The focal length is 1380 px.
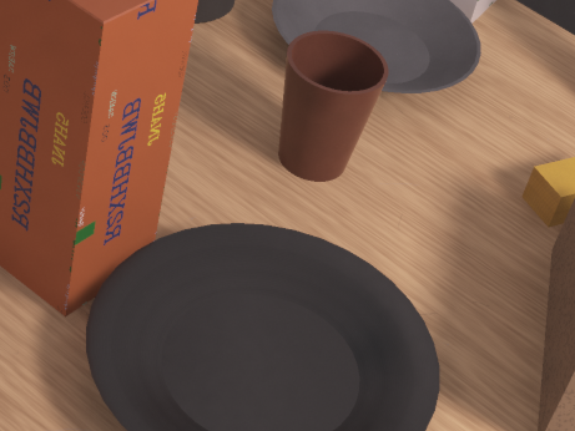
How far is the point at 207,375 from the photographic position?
762 mm

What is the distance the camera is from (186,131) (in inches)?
36.15

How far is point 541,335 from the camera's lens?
0.840m

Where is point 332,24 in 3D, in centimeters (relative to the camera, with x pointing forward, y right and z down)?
(103.7, 3.4, -14.4)

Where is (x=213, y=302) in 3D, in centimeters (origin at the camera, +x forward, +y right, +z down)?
(80.4, -4.2, 5.0)

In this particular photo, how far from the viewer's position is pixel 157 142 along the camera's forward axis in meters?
0.750

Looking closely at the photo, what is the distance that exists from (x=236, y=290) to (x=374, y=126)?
0.671ft

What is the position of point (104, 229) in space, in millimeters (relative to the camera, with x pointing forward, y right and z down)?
(757, -99, 8)

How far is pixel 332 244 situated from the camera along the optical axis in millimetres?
833

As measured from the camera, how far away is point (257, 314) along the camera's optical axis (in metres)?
0.803

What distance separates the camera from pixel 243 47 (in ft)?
3.280

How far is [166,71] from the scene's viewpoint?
0.715 meters

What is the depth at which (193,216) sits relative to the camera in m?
0.860

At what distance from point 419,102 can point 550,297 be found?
202 millimetres
